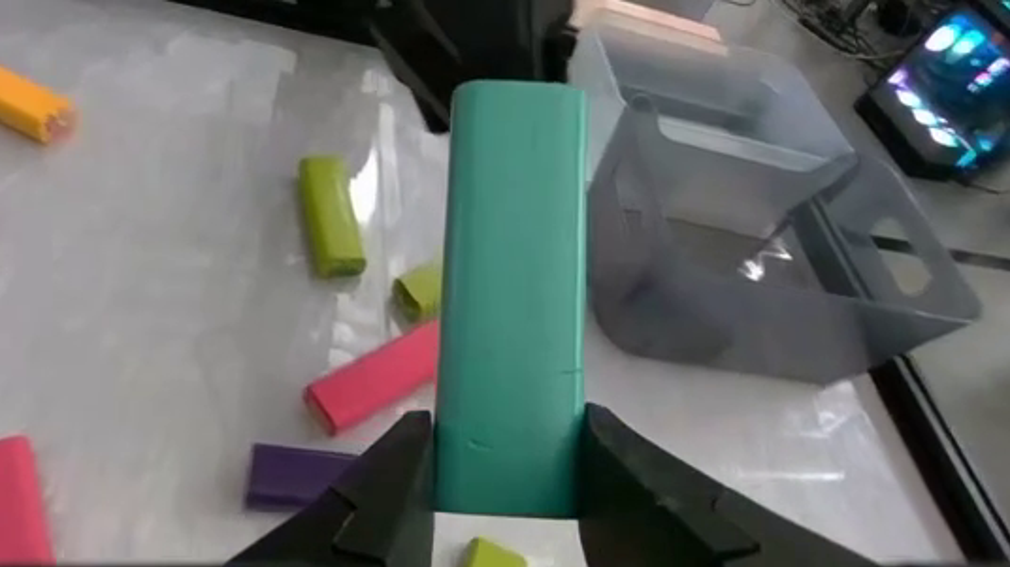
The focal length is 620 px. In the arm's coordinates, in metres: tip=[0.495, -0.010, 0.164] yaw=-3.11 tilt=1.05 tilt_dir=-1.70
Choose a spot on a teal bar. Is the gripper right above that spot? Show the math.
Teal bar: at (511, 364)
Where the gripper would land: (491, 447)
Offset right in the image ≈ -0.002 m
Offset up in the image ≈ 0.007 m
Image right, in the arm's axes = (cos(yaw), sin(yaw)) = (cos(-3.11), sin(-3.11)) = (-1.000, -0.032)
Image up, in the arm's axes = (-sin(yaw), cos(yaw)) = (0.032, -1.000)
Move = offset right × image right + offset up × image up = -0.002 × (-1.000, -0.032) + 0.007 × (0.032, -1.000) = (0.002, -0.007) m
Target = tip + move = (0.495, -0.010) + (0.002, -0.007) = (0.497, -0.017) m
Length of the move = √(0.002² + (-0.007)²) = 0.007 m
Lined up (within 0.02 m)? 0.007 < 0.02, so yes
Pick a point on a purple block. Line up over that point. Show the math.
Purple block: at (293, 471)
Where the gripper would land: (491, 447)
Offset right in the image ≈ -0.029 m
Offset up in the image ≈ 0.059 m (measured in the arm's xy plane; from this camera angle, the point appears below the landing spot)
Image right, in the arm's axes = (cos(yaw), sin(yaw)) = (cos(-3.11), sin(-3.11)) = (-1.000, -0.032)
Image up, in the arm's axes = (-sin(yaw), cos(yaw)) = (0.032, -1.000)
Move = offset right × image right + offset up × image up = -0.029 × (-1.000, -0.032) + 0.059 × (0.032, -1.000) = (0.031, -0.058) m
Target = tip + move = (0.495, -0.010) + (0.031, -0.058) = (0.526, -0.068) m
Length of the move = √(0.031² + (-0.058)²) = 0.066 m
Lined up before the move (within 0.02 m)? 0.066 ≥ 0.02, so no
